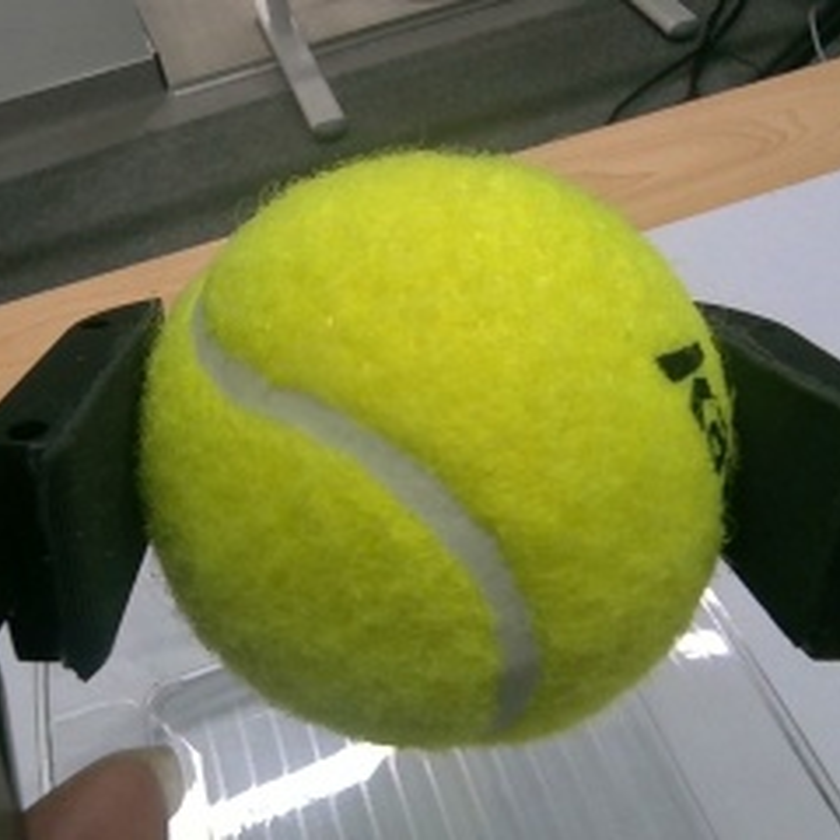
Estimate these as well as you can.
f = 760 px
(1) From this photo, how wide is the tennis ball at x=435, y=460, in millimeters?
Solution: 67 mm
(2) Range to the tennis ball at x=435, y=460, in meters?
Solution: 0.072 m
